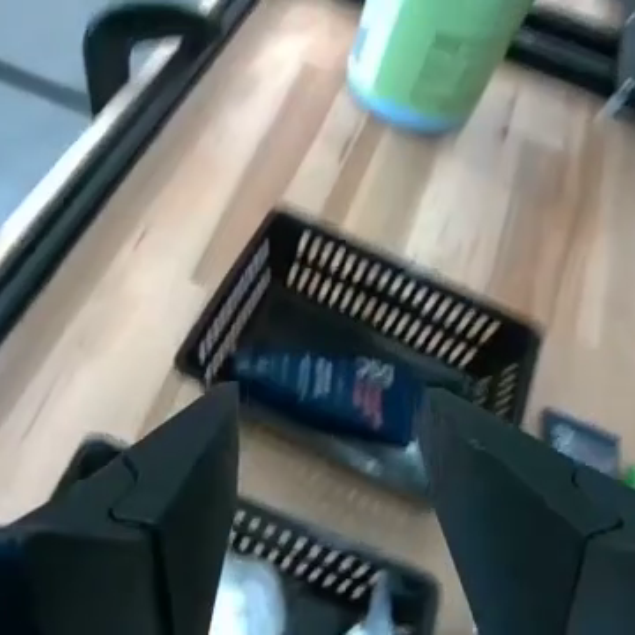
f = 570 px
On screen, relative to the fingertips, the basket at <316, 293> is higher.
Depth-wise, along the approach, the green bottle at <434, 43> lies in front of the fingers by 316 mm.
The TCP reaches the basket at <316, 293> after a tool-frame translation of 11 mm to the right, 44 mm down and 226 mm forward.
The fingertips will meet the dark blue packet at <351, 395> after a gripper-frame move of 27 mm to the right, 83 mm down and 172 mm forward.
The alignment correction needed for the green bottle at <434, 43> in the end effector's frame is 91 mm to the right and 100 mm up.
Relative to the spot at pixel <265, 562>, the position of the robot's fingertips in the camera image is higher.
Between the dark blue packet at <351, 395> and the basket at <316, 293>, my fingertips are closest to the dark blue packet.
